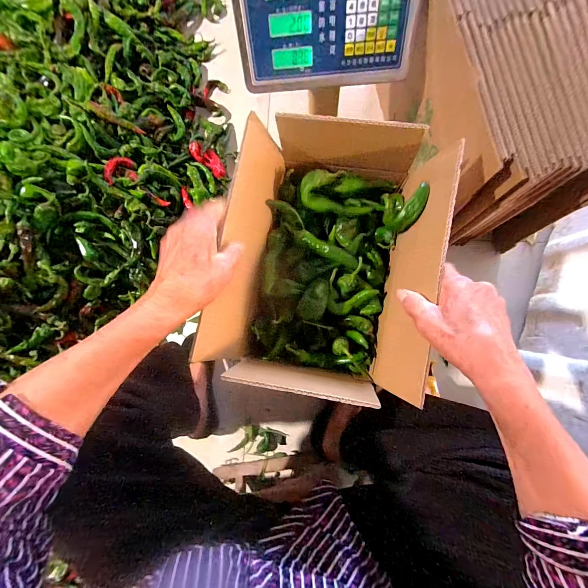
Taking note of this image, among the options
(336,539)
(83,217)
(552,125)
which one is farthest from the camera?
(83,217)

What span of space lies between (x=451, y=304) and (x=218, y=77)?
2.695 feet

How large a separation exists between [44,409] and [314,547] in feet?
1.05

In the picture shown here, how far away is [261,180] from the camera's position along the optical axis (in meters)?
0.36

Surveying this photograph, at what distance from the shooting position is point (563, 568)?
0.19 metres

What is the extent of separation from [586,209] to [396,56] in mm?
487

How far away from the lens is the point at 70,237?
572mm

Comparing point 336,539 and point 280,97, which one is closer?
point 336,539

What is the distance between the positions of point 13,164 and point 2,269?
0.20 m

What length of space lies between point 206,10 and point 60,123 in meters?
0.50

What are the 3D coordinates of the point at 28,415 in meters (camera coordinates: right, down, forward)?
(-0.186, 0.085, 0.195)

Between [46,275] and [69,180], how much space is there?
7.72 inches

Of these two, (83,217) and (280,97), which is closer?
(83,217)

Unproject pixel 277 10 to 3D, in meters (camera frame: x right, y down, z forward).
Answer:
(-0.022, -0.366, 0.358)

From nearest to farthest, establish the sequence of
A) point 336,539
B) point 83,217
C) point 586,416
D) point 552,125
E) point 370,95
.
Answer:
point 552,125, point 336,539, point 586,416, point 83,217, point 370,95

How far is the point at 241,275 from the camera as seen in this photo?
13.81 inches

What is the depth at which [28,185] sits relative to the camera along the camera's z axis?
1.733 ft

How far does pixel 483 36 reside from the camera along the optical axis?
11.90 inches

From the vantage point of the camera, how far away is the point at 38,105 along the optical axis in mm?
552

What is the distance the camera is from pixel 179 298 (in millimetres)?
249

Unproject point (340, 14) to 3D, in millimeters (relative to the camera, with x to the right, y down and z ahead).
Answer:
(60, -360, 358)

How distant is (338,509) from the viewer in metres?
0.37

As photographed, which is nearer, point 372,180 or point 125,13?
point 372,180
